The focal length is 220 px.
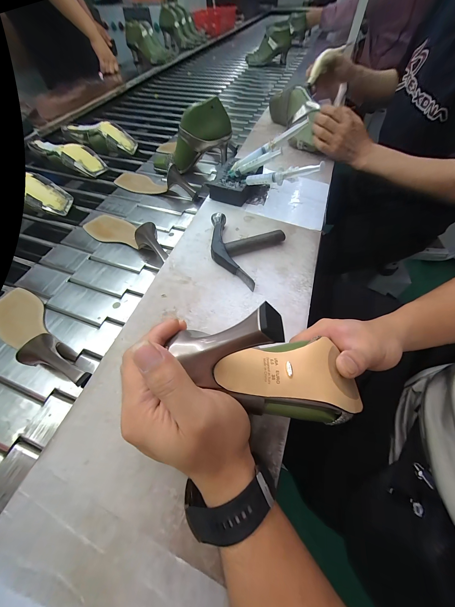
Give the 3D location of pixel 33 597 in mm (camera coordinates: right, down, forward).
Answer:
(-161, 245, 183)

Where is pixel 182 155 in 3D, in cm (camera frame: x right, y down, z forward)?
(-12.4, -40.6, 60.3)

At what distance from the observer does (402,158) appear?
0.512 metres

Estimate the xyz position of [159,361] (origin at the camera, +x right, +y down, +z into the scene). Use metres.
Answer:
(-0.044, 0.037, 0.140)

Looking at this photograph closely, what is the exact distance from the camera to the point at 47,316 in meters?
0.393

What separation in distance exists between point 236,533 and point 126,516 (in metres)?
0.127

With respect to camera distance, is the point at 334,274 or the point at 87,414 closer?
the point at 87,414

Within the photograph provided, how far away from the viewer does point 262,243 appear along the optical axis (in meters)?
0.385

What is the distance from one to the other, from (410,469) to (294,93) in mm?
841

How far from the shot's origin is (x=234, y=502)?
0.152 m

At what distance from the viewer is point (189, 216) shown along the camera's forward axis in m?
0.531

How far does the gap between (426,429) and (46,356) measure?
0.498m

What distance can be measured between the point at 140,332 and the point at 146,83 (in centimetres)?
148.4

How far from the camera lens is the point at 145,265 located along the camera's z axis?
0.453 metres

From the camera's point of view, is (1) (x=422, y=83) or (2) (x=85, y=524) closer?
(2) (x=85, y=524)

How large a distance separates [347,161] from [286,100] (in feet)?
0.860

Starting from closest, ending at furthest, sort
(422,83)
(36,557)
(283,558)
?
1. (283,558)
2. (36,557)
3. (422,83)

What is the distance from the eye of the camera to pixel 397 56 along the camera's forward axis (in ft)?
4.855

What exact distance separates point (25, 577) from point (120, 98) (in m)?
1.523

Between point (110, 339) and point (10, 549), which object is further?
point (110, 339)

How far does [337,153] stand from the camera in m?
0.540

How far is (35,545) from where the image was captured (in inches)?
7.86

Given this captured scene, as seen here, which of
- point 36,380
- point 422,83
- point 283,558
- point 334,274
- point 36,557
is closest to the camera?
point 283,558
